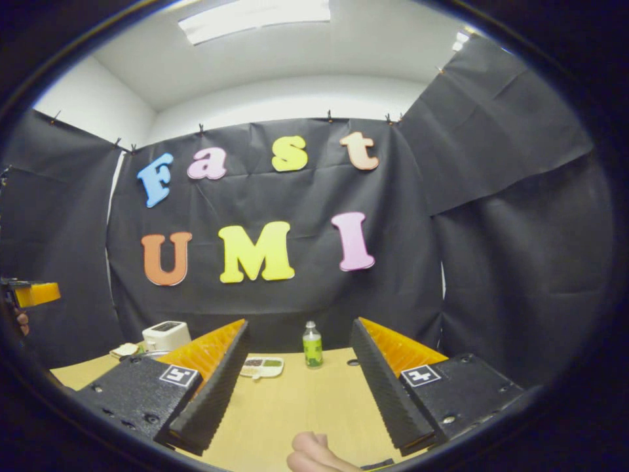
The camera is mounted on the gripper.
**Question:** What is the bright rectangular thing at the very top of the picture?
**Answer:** A ceiling light.

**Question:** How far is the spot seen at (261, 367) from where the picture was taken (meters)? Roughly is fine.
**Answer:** roughly 0.58 m

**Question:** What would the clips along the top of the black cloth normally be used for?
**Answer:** They are normally used to hold fabric or other sheets in place.

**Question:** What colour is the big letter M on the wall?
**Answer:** Bright yellow.

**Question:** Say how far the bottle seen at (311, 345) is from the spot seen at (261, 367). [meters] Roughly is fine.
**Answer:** roughly 0.21 m

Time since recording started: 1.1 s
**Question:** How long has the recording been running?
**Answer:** The recording has been running for 1.1 seconds.

